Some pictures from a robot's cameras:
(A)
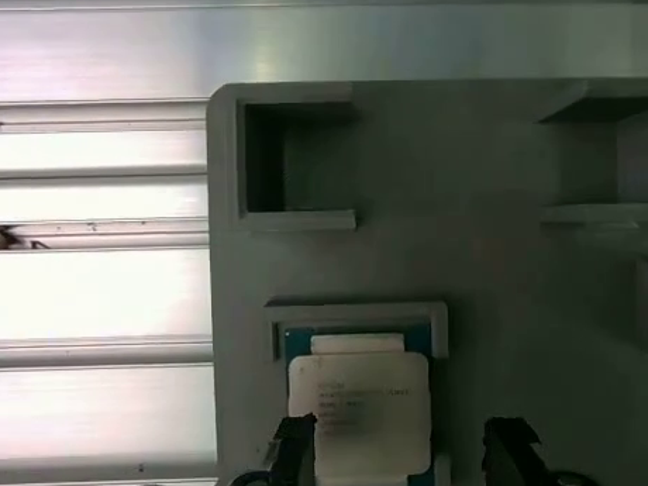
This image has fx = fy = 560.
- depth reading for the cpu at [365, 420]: 17.0 cm
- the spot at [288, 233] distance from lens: 18.2 cm
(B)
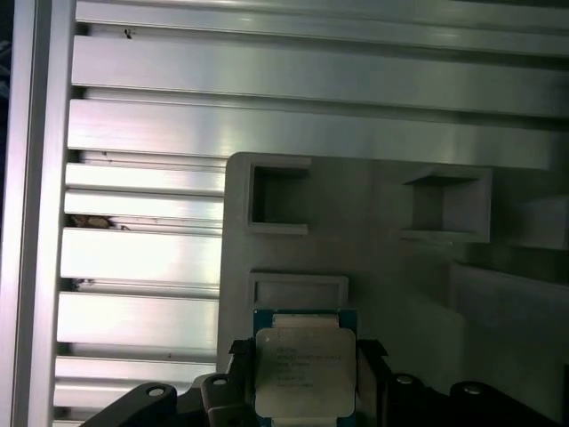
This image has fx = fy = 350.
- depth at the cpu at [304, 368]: 14.3 cm
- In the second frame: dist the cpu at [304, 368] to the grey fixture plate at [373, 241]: 9.7 cm
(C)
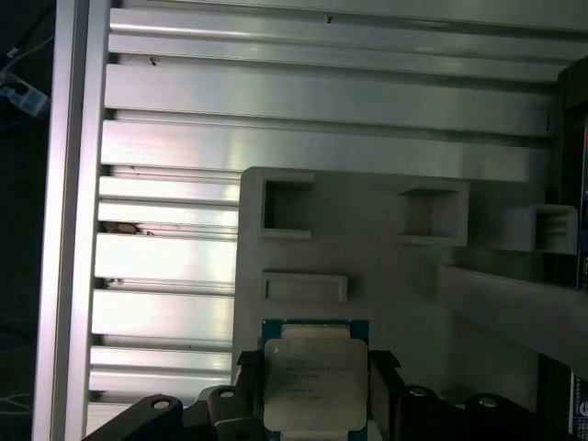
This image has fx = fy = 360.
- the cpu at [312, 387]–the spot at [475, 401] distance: 6.2 cm
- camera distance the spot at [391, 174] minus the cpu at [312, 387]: 10.9 cm
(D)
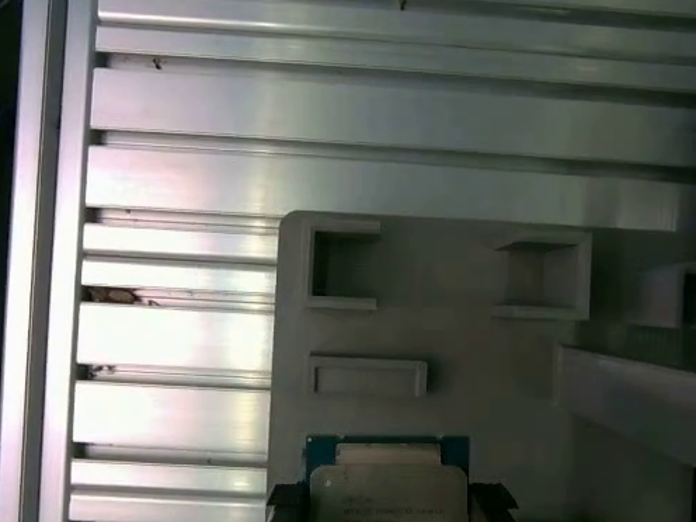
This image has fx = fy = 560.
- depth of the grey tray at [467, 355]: 27.5 cm
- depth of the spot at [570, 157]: 28.8 cm
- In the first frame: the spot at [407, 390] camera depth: 16.9 cm
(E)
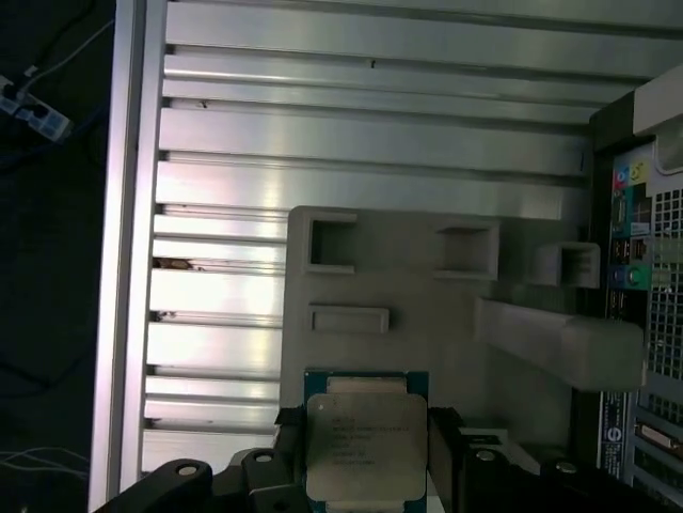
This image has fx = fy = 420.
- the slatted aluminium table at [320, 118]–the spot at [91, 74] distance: 108.3 cm
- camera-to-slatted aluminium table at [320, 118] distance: 31.3 cm
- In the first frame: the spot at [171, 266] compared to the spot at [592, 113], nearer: the spot at [592, 113]
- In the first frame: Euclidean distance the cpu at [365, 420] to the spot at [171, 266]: 8.1 cm
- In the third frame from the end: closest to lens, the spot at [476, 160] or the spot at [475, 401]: the spot at [475, 401]
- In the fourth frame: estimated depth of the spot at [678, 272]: 24.1 cm
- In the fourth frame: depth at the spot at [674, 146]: 28.9 cm
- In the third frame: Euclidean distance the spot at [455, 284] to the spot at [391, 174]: 8.4 cm
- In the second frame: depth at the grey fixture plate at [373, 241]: 21.4 cm
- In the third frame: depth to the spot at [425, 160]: 25.8 cm
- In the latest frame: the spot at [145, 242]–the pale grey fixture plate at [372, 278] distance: 16.9 cm
